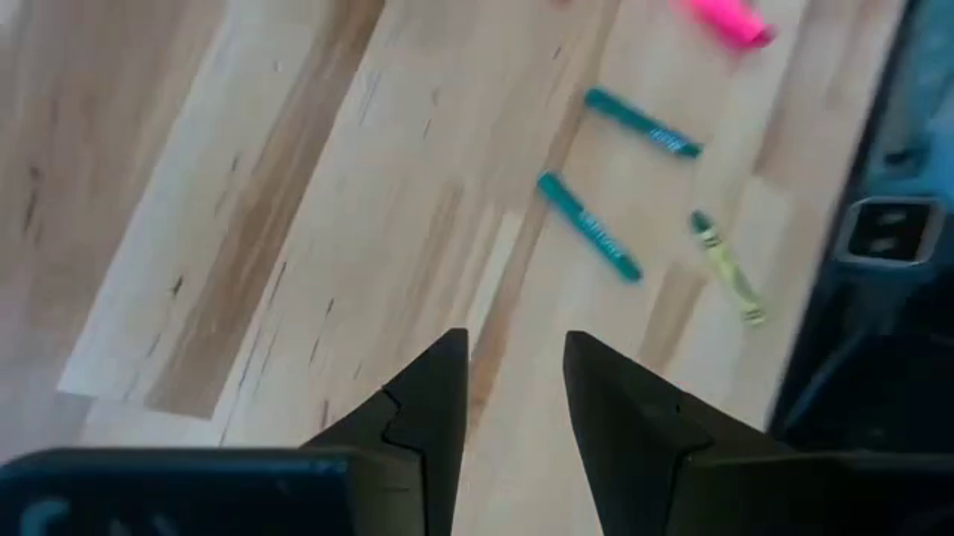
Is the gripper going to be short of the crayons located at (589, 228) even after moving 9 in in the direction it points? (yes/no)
no
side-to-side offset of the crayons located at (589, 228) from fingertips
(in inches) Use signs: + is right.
1.7
